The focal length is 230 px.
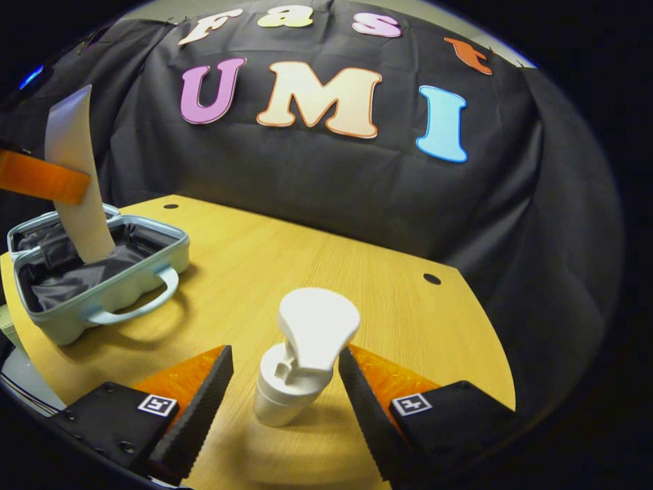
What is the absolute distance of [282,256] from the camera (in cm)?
53.3

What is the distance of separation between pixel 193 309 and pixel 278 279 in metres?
0.186

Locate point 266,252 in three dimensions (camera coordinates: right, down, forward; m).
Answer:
(-0.145, 0.021, 0.535)

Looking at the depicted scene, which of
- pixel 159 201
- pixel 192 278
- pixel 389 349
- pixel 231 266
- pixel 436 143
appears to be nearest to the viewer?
pixel 389 349

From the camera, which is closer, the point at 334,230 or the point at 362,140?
the point at 362,140

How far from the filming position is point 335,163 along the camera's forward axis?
2.191ft

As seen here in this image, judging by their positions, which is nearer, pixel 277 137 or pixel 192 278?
pixel 192 278

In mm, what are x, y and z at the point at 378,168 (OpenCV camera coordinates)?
(171, -271, 659)

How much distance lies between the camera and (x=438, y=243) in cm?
72.2

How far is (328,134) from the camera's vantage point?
24.90 inches

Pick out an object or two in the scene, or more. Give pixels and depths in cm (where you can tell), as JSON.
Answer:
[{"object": "white pump bottle", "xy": [300, 357]}, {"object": "wooden table", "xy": [289, 273], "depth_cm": 47.4}, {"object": "open pale-blue hard-shell suitcase", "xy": [120, 287], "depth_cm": 20.8}]

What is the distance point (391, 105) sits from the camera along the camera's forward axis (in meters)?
0.583

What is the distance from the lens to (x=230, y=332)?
0.910 feet

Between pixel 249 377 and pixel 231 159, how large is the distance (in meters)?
0.744

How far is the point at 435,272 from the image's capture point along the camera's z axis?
25.36 inches

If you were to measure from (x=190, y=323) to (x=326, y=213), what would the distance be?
0.568 m

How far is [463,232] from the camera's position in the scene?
27.41 inches

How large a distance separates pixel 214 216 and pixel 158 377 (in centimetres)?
68.4
